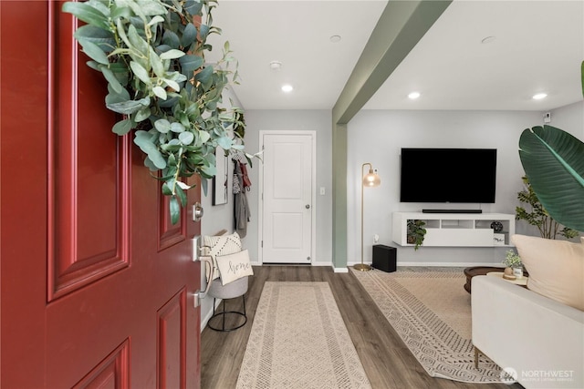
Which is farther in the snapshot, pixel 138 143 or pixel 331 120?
pixel 331 120

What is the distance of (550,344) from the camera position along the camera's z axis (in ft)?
4.02

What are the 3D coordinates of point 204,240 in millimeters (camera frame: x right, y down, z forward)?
(-723, 386, 2244)

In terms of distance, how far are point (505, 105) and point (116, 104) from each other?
5.03 meters

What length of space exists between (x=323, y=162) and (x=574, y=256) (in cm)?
307

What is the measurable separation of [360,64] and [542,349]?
7.66 feet

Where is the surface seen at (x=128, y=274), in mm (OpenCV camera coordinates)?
(-379, 186, 625)

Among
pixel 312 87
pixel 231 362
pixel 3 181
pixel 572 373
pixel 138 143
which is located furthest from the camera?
pixel 312 87

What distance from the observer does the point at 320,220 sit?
13.7 ft

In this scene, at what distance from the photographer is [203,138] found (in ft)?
1.96

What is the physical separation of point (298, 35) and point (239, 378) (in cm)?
251

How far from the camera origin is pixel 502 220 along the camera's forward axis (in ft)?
13.1

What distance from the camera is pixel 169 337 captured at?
2.68 ft

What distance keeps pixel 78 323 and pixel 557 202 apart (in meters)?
1.25

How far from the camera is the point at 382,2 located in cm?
179

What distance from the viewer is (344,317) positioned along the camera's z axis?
2.46m

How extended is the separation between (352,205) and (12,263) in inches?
161

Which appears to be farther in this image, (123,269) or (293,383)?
(293,383)

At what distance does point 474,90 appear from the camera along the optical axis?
344 centimetres

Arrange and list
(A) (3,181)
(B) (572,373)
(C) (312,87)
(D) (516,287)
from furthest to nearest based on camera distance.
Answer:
(C) (312,87) > (D) (516,287) > (B) (572,373) > (A) (3,181)

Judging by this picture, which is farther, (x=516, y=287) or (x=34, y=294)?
(x=516, y=287)

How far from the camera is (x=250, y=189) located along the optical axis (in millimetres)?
4105

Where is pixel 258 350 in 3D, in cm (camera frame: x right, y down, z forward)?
(-24, 112, 195)
